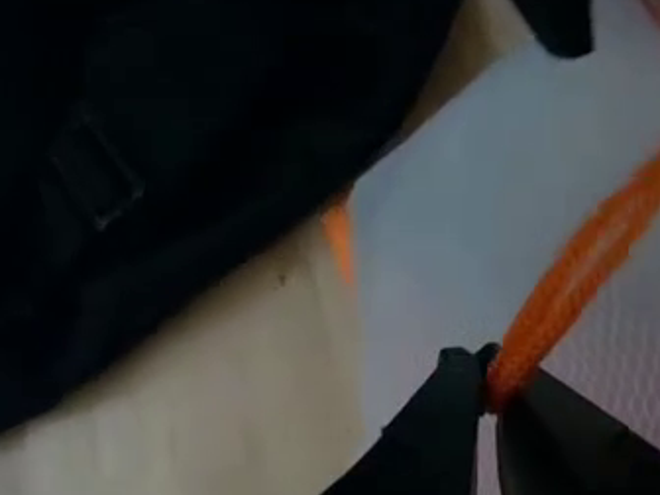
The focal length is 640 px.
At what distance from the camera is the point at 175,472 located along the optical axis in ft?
0.978

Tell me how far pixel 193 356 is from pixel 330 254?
0.083 metres

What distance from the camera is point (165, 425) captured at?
0.307m

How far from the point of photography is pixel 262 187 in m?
0.293

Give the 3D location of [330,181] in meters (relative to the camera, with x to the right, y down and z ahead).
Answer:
(0.001, -0.029, 0.290)

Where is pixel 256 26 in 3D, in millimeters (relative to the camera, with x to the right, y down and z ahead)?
(-31, -95, 283)

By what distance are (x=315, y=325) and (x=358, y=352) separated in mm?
25

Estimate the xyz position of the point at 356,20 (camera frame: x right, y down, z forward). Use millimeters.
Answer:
(12, -98, 278)

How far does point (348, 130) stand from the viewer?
0.283 meters

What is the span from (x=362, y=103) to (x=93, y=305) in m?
0.154

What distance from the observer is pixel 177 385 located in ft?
1.019

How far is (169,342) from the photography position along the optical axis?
1.046 feet

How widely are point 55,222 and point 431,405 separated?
0.866 ft

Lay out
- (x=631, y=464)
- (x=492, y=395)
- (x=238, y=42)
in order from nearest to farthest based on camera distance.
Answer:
(x=631, y=464) < (x=492, y=395) < (x=238, y=42)

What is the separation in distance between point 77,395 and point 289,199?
0.491 ft

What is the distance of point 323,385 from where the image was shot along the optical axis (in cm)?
27.9

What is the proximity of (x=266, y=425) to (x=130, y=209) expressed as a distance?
0.372ft

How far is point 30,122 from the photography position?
31.8 cm

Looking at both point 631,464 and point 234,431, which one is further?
point 234,431

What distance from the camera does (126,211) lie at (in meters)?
0.297

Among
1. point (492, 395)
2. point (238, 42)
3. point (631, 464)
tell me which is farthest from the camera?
point (238, 42)

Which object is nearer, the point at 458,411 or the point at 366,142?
the point at 458,411

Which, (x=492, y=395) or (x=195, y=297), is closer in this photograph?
(x=492, y=395)
